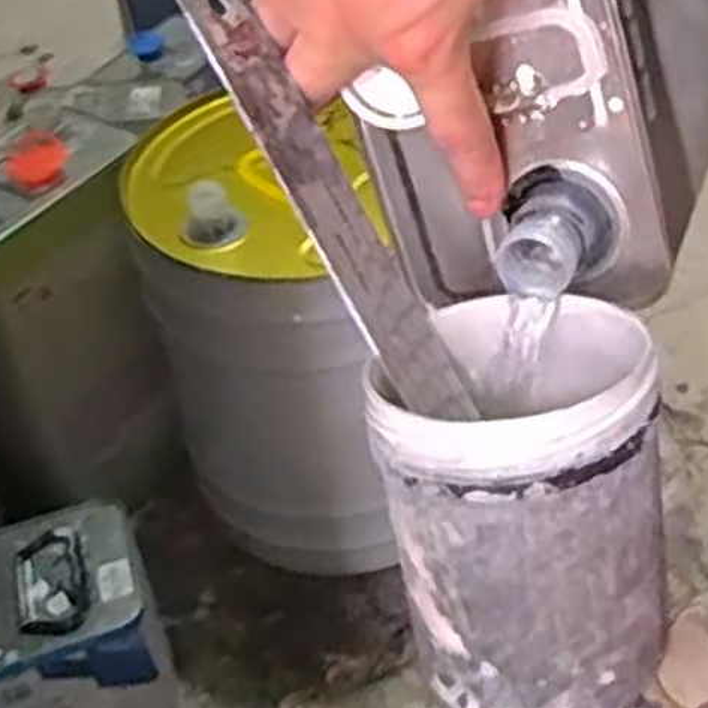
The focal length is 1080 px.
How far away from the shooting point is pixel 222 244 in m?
0.726

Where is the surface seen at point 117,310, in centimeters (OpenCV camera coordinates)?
(-18.1, -3.6, 87.0)

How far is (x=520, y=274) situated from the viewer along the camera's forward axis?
367 millimetres

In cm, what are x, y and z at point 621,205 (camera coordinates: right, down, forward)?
(9.6, -5.3, 37.5)

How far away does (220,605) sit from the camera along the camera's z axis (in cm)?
90.8

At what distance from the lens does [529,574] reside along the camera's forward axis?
315 millimetres

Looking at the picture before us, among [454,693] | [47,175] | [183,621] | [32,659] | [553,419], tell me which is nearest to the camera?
[553,419]

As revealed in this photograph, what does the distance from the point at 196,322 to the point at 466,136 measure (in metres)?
0.450

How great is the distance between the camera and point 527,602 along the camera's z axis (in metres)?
0.320

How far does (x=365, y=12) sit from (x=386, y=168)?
0.102 meters

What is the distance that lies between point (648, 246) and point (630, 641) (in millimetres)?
136

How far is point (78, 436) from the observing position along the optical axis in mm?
896

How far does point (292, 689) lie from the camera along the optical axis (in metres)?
0.842

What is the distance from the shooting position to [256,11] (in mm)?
349

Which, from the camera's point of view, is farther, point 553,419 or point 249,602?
point 249,602

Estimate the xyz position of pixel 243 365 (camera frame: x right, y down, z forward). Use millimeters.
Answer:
(-74, 7, 760)

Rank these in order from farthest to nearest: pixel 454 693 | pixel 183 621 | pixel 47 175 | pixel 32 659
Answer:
pixel 183 621 → pixel 47 175 → pixel 32 659 → pixel 454 693

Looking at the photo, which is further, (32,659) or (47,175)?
(47,175)

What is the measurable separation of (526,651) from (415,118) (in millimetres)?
178

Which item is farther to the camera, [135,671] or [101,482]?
[101,482]

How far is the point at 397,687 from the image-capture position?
82.8 centimetres

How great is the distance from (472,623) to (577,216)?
0.456 feet

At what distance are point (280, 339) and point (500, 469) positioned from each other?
442 millimetres
